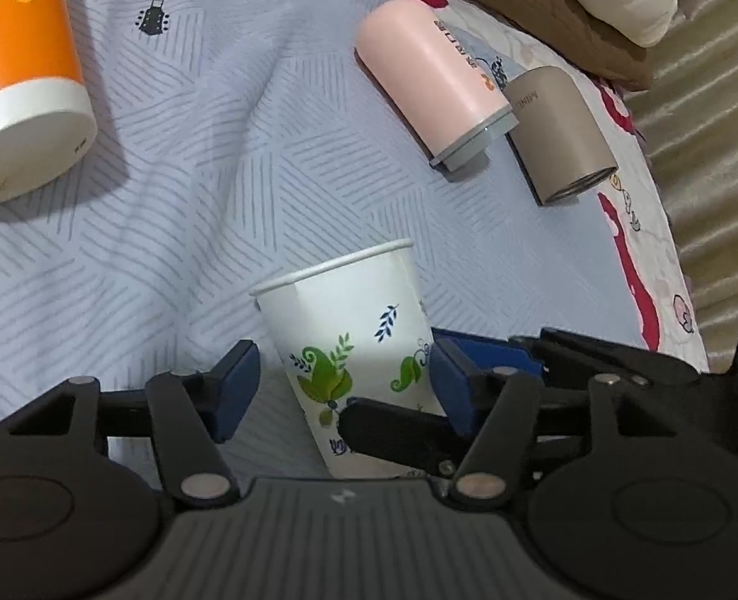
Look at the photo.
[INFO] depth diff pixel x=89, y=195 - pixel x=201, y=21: -0.056 m.
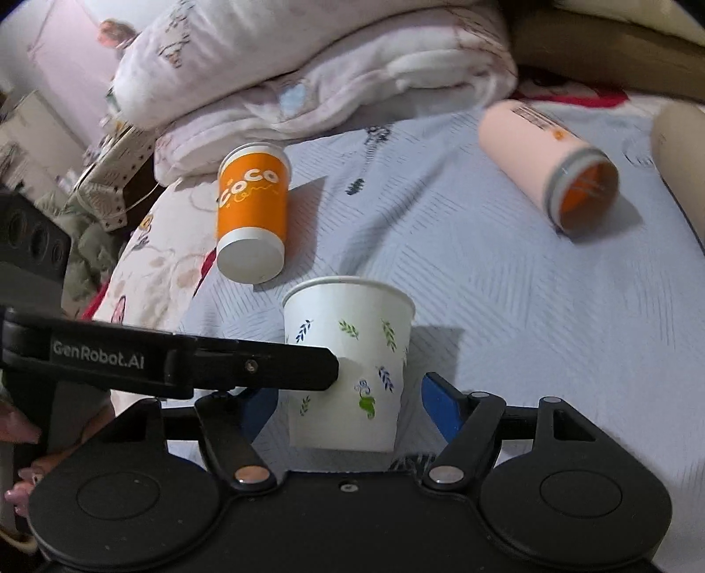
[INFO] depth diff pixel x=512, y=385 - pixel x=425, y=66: -0.112 m.
